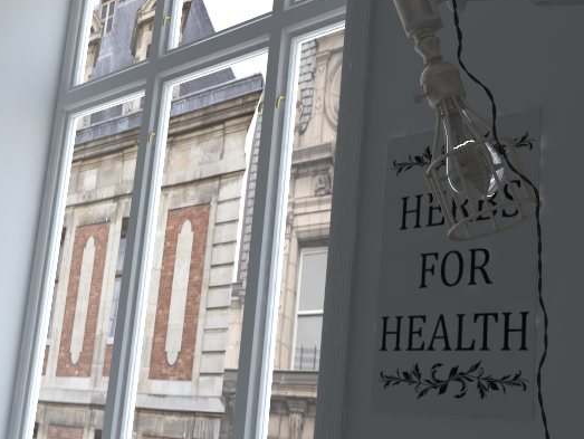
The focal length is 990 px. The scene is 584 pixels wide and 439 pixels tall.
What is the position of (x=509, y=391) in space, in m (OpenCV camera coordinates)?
(0.31, 0.25, 1.43)

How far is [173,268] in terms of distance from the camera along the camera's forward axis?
2.74 metres

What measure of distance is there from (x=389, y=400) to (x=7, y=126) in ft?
6.83

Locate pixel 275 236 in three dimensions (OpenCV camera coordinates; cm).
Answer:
(-4, 4, 242)

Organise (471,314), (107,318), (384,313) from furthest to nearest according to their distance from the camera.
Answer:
(107,318)
(384,313)
(471,314)

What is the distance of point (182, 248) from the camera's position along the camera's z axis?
8.94ft

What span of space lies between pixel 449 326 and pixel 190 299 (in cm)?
123

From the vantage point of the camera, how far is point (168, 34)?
9.77ft

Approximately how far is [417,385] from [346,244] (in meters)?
0.29

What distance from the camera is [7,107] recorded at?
3269 millimetres

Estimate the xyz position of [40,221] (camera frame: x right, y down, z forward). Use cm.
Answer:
(-84, 1, 330)

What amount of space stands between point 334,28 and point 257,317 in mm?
731

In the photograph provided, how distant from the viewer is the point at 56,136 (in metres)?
3.35

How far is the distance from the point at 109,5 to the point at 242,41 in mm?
878

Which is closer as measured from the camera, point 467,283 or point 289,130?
point 467,283

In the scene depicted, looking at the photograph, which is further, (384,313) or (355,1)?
(355,1)

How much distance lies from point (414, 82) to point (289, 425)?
93 cm

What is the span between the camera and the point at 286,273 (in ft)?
7.82

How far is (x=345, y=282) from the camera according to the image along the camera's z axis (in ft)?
5.60

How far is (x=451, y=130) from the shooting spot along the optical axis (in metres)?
1.29

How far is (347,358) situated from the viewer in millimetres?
1674

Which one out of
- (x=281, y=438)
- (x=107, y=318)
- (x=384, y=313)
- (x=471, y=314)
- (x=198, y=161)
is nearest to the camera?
(x=471, y=314)

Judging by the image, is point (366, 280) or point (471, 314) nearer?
point (471, 314)
